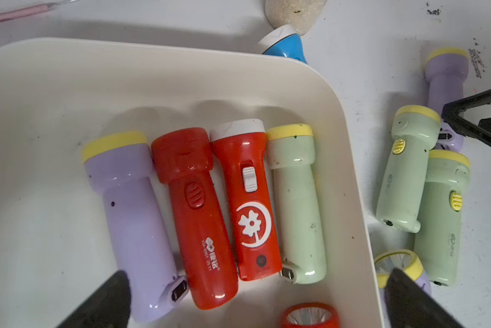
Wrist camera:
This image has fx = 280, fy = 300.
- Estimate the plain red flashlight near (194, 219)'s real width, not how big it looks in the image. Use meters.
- 0.034 m
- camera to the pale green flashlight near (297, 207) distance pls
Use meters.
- 0.227 m
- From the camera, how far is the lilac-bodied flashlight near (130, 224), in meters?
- 0.189 m
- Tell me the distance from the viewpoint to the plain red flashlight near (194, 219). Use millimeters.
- 199 mm
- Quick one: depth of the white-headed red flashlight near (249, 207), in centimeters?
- 21.5 cm
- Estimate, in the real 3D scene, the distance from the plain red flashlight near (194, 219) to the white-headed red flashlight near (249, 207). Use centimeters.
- 4.3 cm
